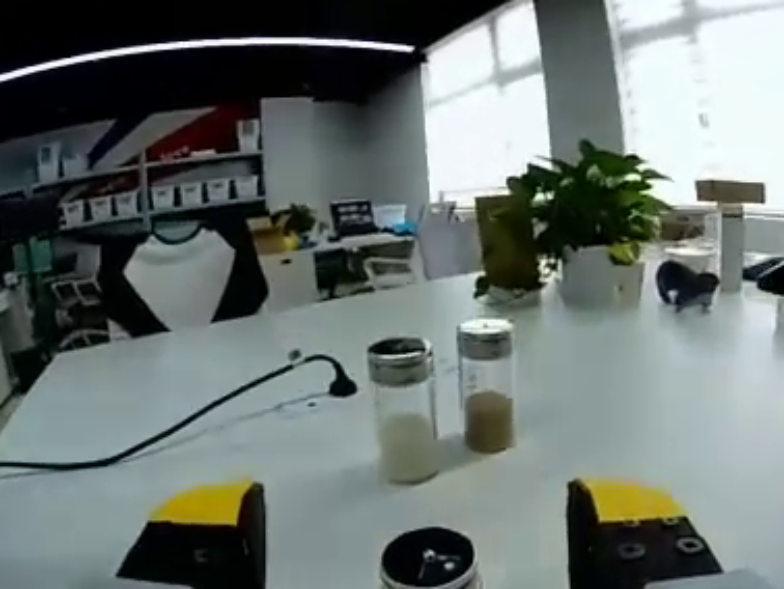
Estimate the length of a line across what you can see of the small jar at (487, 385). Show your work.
True size ≈ 5.1 cm
Edges: (459, 387), (513, 384)
Apparent size = √((513 - 459)² + (387 - 384)²) = 54 px
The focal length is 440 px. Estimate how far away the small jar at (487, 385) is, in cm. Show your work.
Depth = focal length × true size / apparent size = 440 × 5.1 / 54 = 41.6 cm
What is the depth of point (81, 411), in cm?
49.1
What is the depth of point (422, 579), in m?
0.156
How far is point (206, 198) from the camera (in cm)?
441.3
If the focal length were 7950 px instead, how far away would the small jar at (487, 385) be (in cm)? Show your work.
Depth = focal length × true size / apparent size = 7950 × 5.1 / 54 = 750.8 cm
